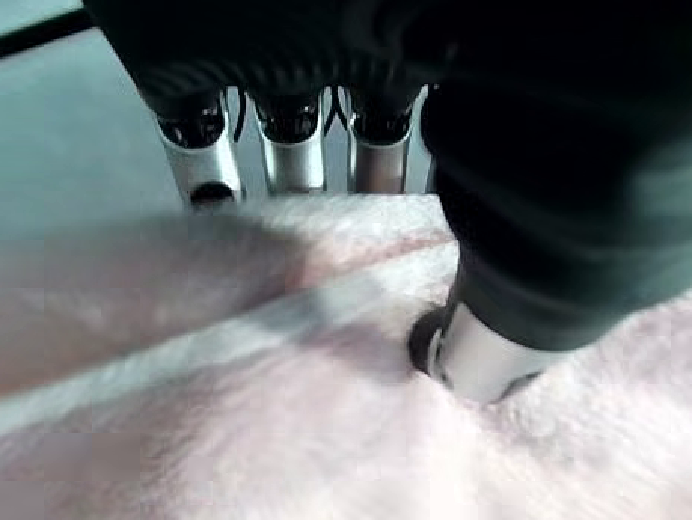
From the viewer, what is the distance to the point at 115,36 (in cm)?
7.9

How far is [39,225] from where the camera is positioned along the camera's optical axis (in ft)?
0.552

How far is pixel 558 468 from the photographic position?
100mm

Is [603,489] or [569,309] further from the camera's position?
[603,489]

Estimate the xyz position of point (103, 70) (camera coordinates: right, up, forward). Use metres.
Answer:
(-0.089, 0.069, 0.179)

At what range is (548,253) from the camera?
0.064 meters

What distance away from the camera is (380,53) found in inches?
2.57

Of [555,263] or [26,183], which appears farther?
[26,183]

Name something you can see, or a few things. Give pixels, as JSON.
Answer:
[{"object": "cloth", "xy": [305, 475]}]

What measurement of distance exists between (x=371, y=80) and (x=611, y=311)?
0.054 m

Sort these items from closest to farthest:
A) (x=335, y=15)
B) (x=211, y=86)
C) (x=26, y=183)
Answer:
(x=335, y=15) < (x=211, y=86) < (x=26, y=183)

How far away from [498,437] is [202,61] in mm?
96

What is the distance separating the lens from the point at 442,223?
12.3 centimetres

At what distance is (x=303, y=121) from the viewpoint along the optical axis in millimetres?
126

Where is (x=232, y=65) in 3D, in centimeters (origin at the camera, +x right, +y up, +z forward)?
(-1.8, 3.1, 7.9)

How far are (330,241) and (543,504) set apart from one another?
7.9 centimetres

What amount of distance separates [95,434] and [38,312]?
0.162ft

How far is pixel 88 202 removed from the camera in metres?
0.169
